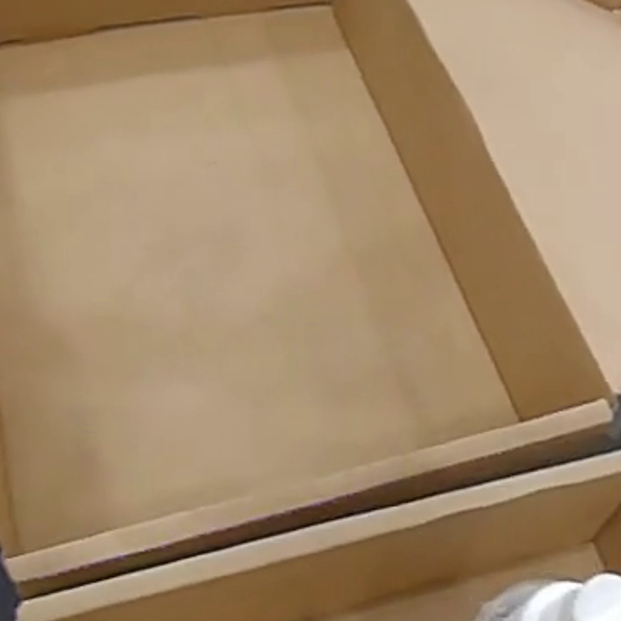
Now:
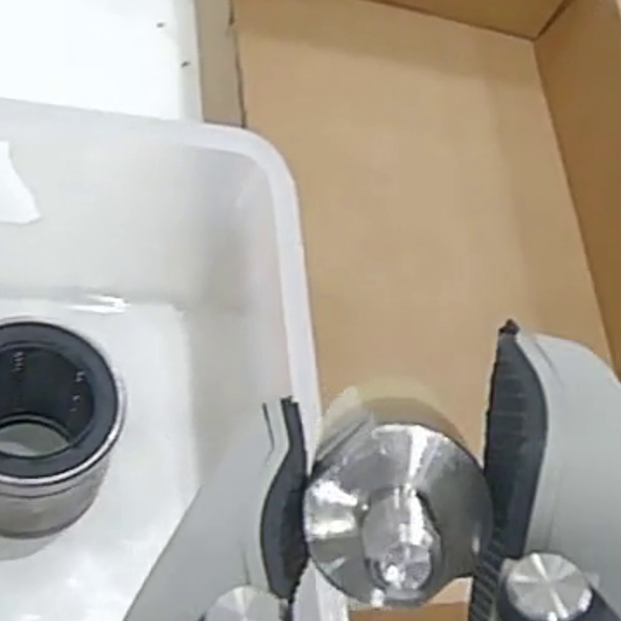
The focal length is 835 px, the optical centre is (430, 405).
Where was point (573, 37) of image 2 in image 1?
out of view
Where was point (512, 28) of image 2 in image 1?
out of view
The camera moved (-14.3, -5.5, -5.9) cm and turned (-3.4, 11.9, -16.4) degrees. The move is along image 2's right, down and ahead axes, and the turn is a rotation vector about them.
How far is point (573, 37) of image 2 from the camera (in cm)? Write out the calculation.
Same point in image 1: out of view, so can't triangulate
Depth by eye ≈ 47.5 cm
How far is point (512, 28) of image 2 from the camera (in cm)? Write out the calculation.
Same point in image 1: out of view, so can't triangulate
Depth by eye ≈ 49.0 cm
